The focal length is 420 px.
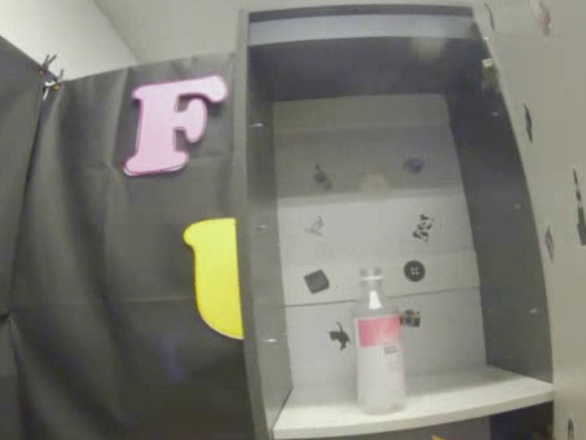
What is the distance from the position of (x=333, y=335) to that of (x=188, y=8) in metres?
2.820

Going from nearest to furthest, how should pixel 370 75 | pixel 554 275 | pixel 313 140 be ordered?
pixel 554 275 < pixel 370 75 < pixel 313 140

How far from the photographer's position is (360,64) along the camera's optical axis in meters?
0.726

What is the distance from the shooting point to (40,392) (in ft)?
2.972

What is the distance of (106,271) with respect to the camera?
1024mm

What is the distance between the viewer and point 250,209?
51.2 cm

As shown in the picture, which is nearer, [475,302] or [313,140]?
[475,302]

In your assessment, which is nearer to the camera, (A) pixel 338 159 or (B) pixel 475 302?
(B) pixel 475 302

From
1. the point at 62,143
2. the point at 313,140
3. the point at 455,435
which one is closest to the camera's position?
the point at 455,435

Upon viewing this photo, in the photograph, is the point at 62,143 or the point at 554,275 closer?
the point at 554,275

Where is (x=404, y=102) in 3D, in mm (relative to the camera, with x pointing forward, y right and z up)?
(904, 254, 313)

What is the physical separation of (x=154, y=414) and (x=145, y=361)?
0.529ft

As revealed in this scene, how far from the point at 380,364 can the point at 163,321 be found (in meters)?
0.662

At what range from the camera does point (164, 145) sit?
1.178 metres

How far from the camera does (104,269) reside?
40.37 inches

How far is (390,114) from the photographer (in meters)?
0.898

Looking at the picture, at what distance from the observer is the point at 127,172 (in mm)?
1139

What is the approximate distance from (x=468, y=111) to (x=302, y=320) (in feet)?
1.863

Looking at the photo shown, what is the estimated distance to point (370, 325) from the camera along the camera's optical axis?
50.5 cm

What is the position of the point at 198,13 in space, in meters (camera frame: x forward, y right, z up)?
(2.632, -0.721, 1.711)

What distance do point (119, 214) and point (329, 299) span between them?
2.174 feet

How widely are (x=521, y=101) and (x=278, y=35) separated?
15.71 inches

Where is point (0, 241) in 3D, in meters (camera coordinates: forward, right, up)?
(1.000, -0.867, -0.057)
